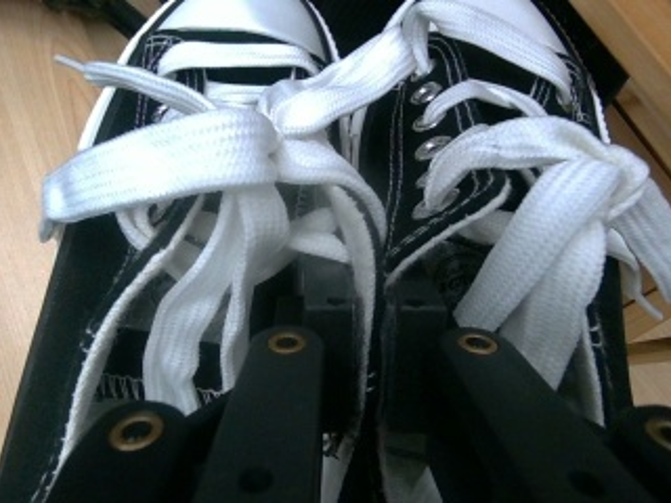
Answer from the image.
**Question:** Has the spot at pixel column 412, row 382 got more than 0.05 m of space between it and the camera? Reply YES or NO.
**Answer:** YES.

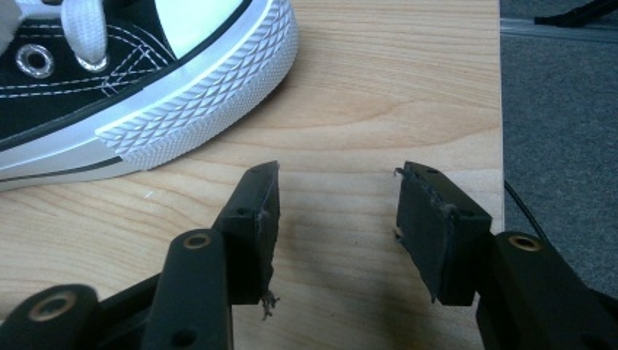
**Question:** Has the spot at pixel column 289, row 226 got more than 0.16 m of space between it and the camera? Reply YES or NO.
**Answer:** NO.

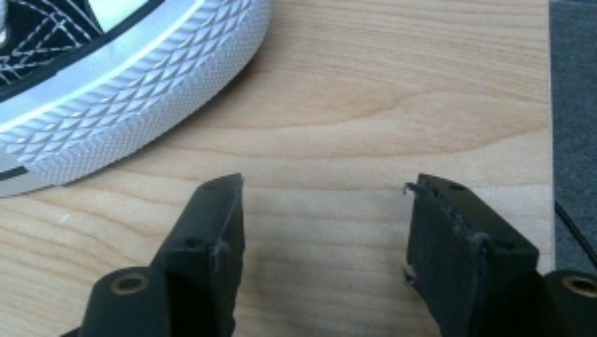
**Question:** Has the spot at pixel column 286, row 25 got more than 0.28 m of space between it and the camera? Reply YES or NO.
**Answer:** NO.

